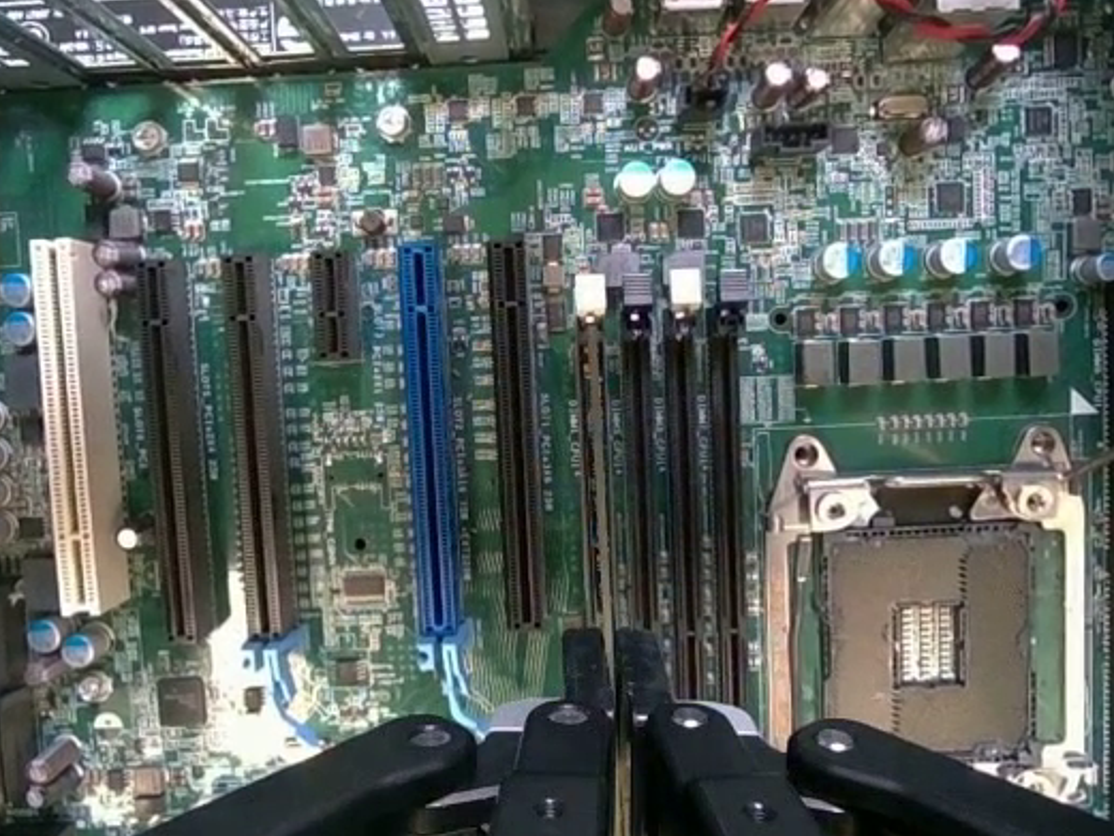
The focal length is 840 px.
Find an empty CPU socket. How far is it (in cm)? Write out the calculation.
Location: (924, 636)
Opposite edges: (828, 640), (1029, 640)
Span in pixels = 1029 − 828 = 201 px
Actual span ≈ 4.9 cm
Distance from the camera = focal length × actual span ÷ span in pixels = 840 × 4.9 ÷ 201 = 20.5 cm
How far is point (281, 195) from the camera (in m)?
0.20
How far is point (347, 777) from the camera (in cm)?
9.2
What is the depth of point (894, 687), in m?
0.20
